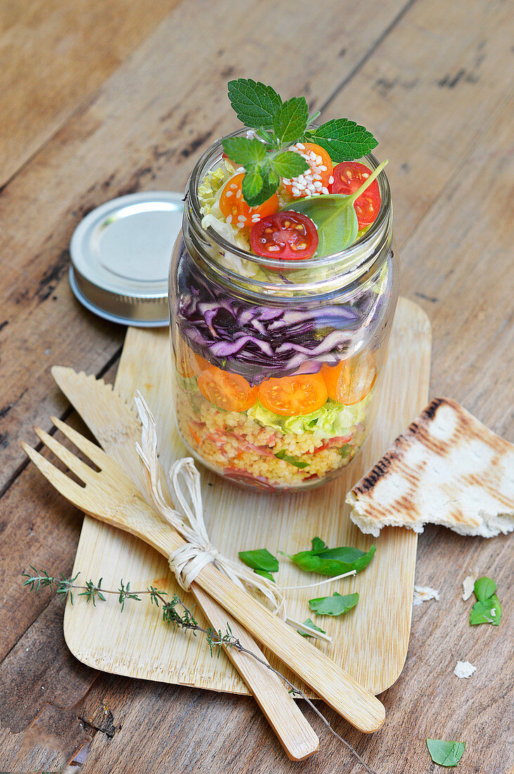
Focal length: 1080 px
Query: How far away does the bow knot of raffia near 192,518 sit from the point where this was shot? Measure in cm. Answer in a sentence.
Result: The bow knot of raffia near 192,518 is at a depth of 40 centimeters.
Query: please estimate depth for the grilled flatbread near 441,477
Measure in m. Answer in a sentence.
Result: From the viewpoint of this photo, the grilled flatbread near 441,477 is 0.41 meters away.
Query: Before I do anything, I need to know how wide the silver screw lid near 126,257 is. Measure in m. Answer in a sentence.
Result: The breadth of the silver screw lid near 126,257 is about 0.06 meters.
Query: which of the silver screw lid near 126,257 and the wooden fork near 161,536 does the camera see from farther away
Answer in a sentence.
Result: Comparing the wooden fork near 161,536 and the silver screw lid near 126,257, the more distant object is the silver screw lid.
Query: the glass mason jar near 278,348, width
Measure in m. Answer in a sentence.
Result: For the glass mason jar near 278,348, the width is 0.07 meters.
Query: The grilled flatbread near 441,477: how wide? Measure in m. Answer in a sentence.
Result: Side to side, the width of the grilled flatbread near 441,477 is about 0.07 meters.
